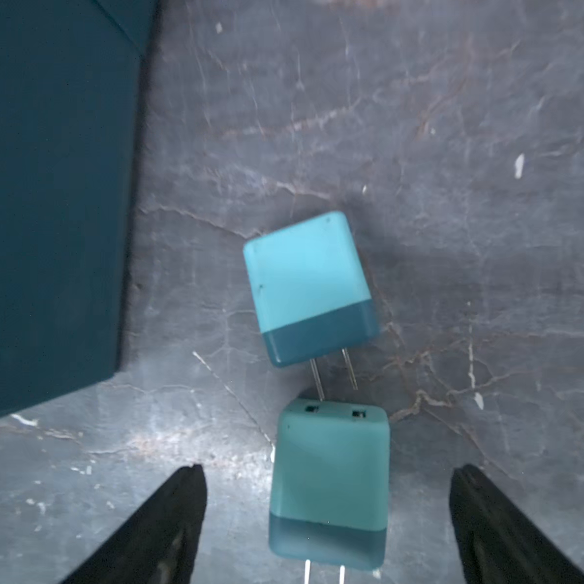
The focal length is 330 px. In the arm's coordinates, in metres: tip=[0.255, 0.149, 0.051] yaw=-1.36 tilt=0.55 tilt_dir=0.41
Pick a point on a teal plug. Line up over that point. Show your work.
Teal plug: pixel (328, 519)
Going straight down, the gripper lands at: (335, 457)
Gap right in the picture ≈ -0.002 m
Gap up in the picture ≈ -0.019 m
Picture right, in the arm's axes = (cos(yaw), sin(yaw)) = (cos(-1.36), sin(-1.36)) = (0.209, -0.978)
Picture up, in the arm's axes = (-sin(yaw), cos(yaw)) = (0.978, 0.209)
Move = gap right × picture right + gap up × picture up = -0.002 × (0.209, -0.978) + (-0.019) × (0.978, 0.209) = (-0.019, -0.002) m
New position = tip + move = (0.255, 0.149) + (-0.019, -0.002) = (0.236, 0.147) m
Distance to move = √((-0.019)² + (-0.002)²) = 0.019 m
Lined up already (within 0.02 m)? 0.019 < 0.02, so yes
